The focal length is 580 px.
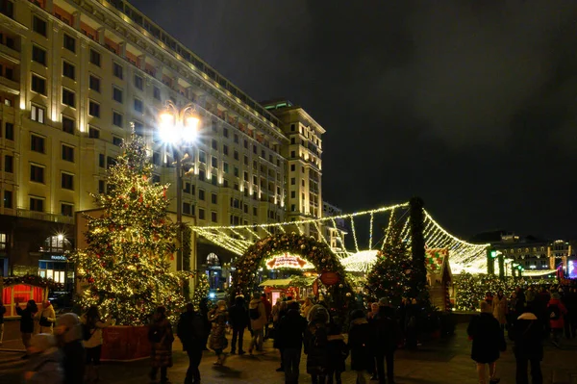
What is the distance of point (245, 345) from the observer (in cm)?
1761

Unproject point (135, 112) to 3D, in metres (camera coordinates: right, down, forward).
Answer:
(-13.62, -7.09, 51.66)

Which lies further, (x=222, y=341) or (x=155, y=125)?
(x=155, y=125)

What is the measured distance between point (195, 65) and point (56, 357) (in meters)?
63.1

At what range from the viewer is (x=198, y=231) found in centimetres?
2905

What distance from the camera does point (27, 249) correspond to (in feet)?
123

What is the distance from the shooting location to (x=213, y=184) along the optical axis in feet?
220

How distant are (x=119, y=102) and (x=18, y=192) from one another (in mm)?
14282

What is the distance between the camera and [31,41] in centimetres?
3981

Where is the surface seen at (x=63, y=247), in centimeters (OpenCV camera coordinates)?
(-1577, 392, 4084)

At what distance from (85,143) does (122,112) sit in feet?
20.3

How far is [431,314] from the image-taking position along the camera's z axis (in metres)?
19.0

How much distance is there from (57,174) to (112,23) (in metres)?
15.3

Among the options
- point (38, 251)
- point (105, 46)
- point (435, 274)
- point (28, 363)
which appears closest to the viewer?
point (28, 363)

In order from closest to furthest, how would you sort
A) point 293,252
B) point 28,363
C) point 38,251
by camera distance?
point 28,363 → point 293,252 → point 38,251

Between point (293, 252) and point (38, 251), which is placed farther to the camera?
point (38, 251)

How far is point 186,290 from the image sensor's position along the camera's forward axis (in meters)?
21.6

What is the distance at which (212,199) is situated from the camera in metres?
65.8

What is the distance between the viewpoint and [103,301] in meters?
14.9

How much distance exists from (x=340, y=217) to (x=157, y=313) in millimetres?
15691

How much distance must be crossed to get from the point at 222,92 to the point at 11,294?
44.9 metres

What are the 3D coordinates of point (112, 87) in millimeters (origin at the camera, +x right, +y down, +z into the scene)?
(-14735, -8753, 48562)

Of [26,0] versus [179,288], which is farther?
[26,0]
